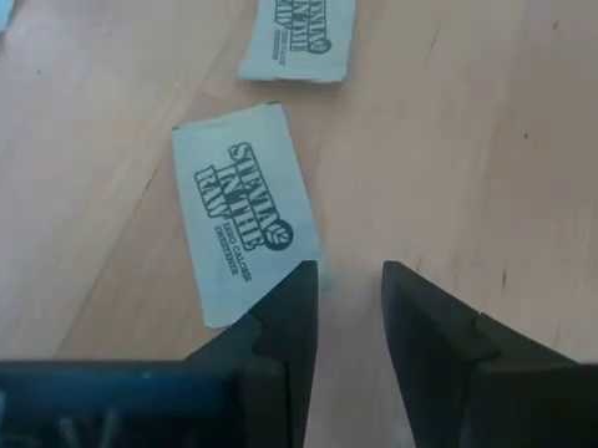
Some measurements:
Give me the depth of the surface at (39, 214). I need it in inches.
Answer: The camera is 4.9 in from the surface at (39, 214).
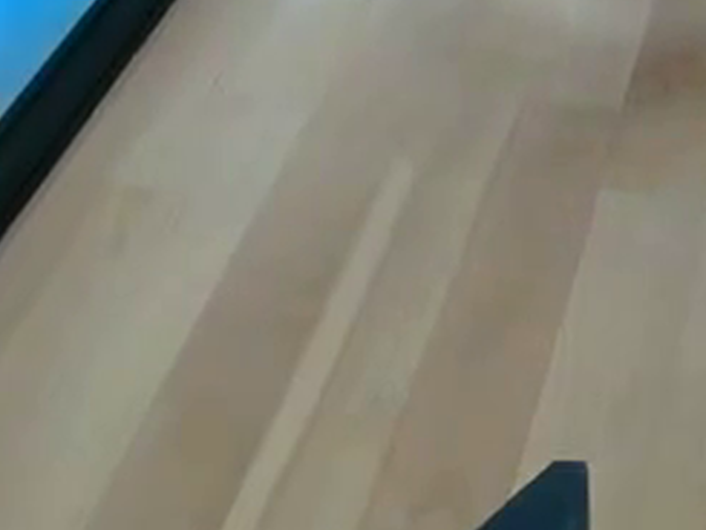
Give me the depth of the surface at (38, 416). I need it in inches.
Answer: The camera is 14.7 in from the surface at (38, 416).
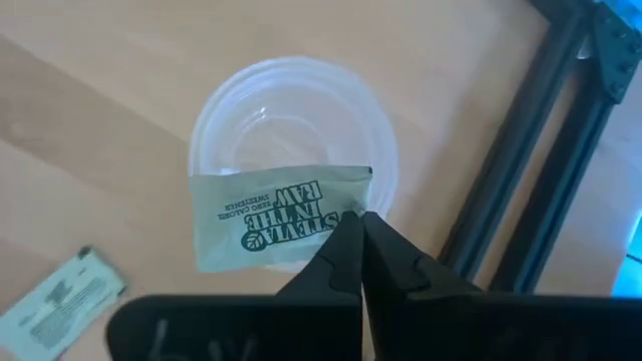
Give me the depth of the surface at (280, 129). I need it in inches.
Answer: The camera is 8.5 in from the surface at (280, 129).
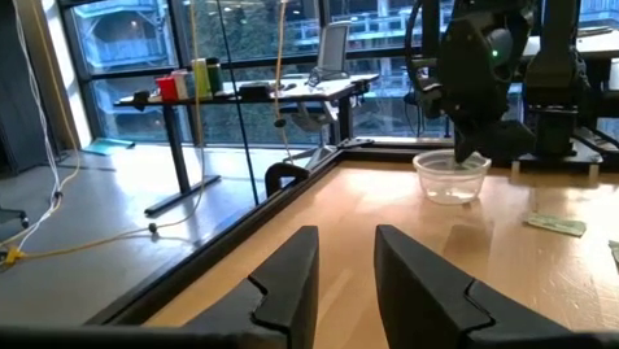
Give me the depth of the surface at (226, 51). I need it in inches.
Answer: The camera is 140.2 in from the surface at (226, 51).
